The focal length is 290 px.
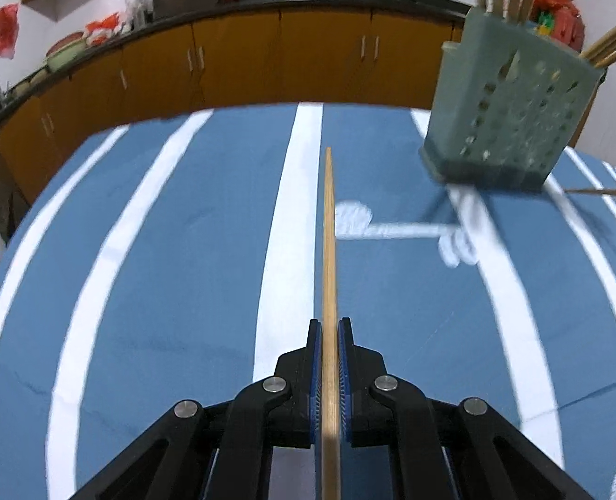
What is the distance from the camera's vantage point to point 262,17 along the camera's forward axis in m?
0.881

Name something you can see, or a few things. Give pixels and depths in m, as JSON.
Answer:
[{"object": "desk", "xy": [145, 279], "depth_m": 0.159}, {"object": "utensil holder", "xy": [508, 106], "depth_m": 0.149}]

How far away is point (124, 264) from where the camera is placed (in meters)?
0.166

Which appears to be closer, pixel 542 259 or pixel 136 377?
pixel 136 377

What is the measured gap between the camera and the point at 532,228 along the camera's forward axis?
179mm

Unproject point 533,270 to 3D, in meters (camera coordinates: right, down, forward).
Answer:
(0.154, 0.013, 0.153)

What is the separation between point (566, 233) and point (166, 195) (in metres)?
0.340

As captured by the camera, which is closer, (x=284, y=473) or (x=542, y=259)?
(x=284, y=473)

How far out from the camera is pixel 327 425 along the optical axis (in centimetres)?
8.2

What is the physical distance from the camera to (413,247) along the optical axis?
16.8cm

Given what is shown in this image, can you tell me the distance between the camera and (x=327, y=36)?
3.157ft

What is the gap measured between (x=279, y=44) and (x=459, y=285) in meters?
1.239

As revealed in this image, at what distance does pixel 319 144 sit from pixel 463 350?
202 millimetres

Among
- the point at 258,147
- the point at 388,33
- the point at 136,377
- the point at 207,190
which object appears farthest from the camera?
the point at 388,33

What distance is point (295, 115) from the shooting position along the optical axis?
28.5 cm

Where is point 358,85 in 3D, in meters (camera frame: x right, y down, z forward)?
(0.218, -0.753, 1.147)

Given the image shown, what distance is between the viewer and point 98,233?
0.186 m

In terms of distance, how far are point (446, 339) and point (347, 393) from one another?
0.083m
